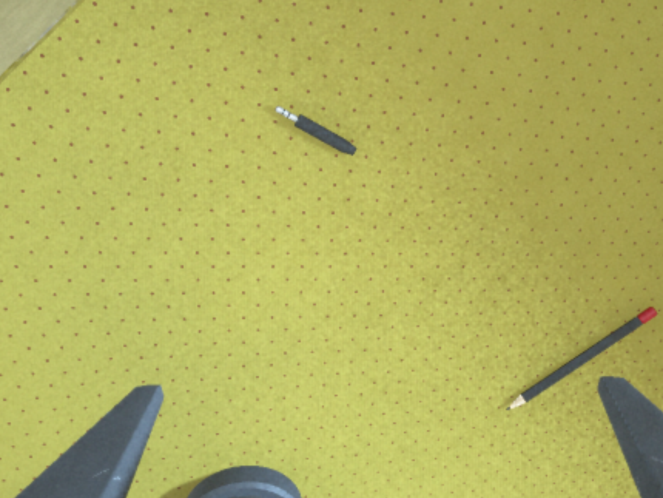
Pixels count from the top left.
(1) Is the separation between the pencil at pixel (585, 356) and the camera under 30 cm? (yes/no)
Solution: no
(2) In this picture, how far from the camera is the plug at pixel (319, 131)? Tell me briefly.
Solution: 35.9 cm from the camera.
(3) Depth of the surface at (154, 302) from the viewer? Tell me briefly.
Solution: Roughly 39.6 cm from the viewpoint.
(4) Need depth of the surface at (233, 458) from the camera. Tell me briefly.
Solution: Looks like 44.9 cm.
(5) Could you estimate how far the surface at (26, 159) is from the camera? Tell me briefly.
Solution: The depth is 35.5 cm.
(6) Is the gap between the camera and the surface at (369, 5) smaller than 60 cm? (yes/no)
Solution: yes
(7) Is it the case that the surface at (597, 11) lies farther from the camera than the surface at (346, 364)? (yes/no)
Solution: no
